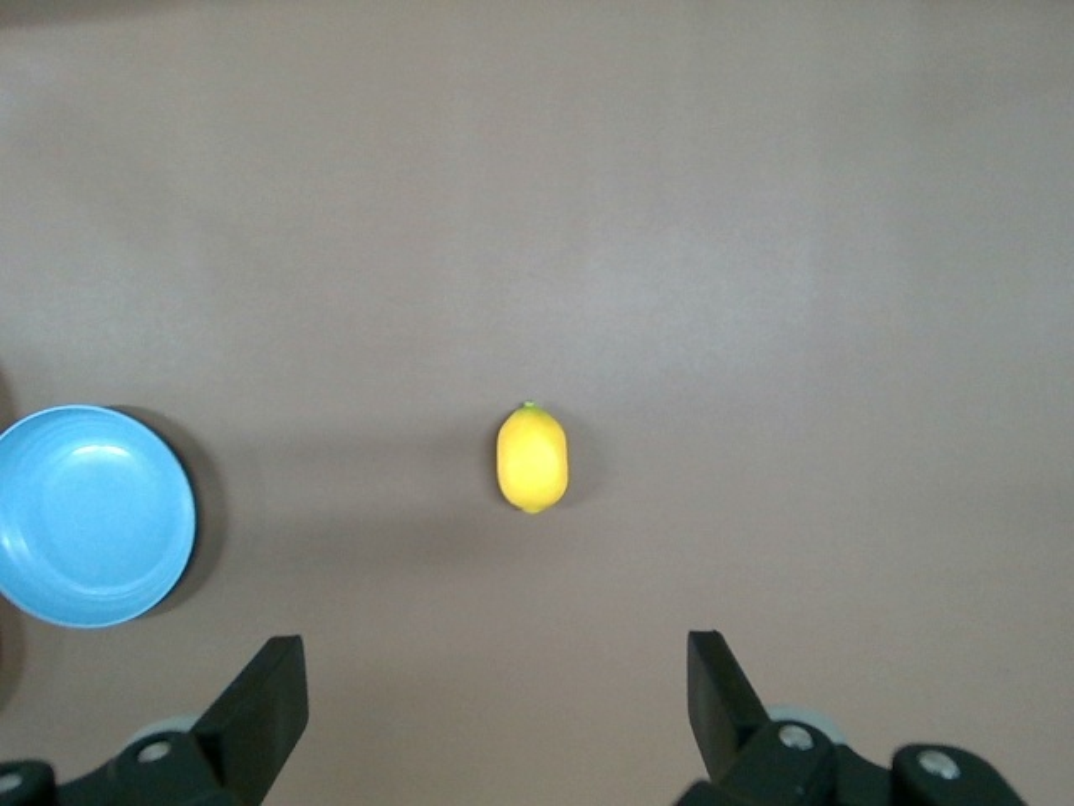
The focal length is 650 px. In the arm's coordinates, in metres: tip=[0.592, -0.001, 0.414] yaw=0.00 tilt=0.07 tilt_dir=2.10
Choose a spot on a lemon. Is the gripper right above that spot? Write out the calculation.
Lemon: at (531, 444)
Where the gripper would land: (539, 455)
Offset right in the picture ≈ -0.006 m
Offset up in the picture ≈ 0.009 m
Picture right, in the arm's axes = (cos(yaw), sin(yaw)) = (cos(0.00), sin(0.00)) = (1.000, 0.000)
Picture up, in the arm's axes = (-sin(yaw), cos(yaw)) = (0.000, 1.000)
Move = offset right × picture right + offset up × picture up = -0.006 × (1.000, 0.000) + 0.009 × (0.000, 1.000) = (-0.006, 0.009) m
Goal = tip + move = (0.592, -0.001) + (-0.006, 0.009) = (0.586, 0.008) m
Distance to move = √((-0.006)² + 0.009²) = 0.011 m
Lined up (within 0.02 m)? 0.011 < 0.02, so yes
